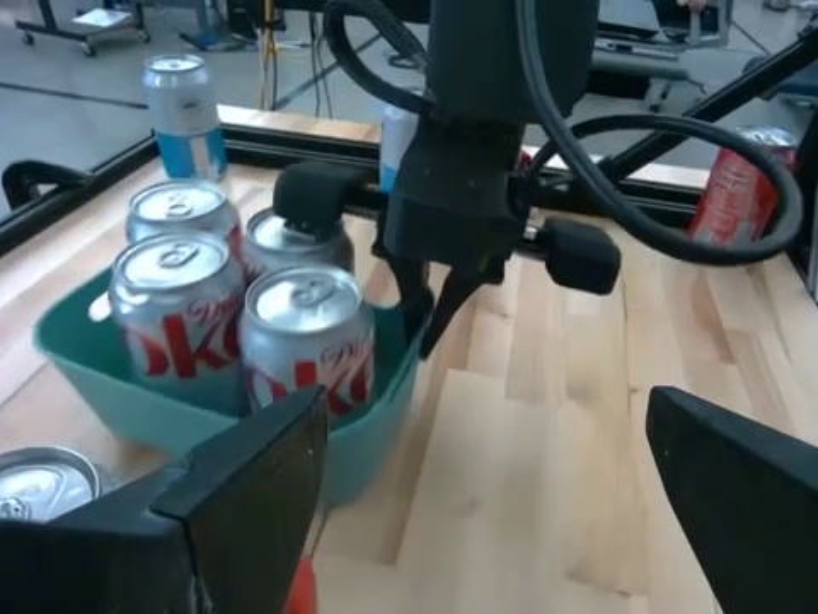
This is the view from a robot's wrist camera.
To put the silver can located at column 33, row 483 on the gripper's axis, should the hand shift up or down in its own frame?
Down
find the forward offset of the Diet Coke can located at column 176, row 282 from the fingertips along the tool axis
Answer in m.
0.144 m
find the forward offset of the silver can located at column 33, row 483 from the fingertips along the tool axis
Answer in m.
0.051 m
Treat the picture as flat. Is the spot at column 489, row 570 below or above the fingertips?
Below
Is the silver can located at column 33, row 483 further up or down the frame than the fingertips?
Down
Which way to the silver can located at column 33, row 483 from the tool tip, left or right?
Left
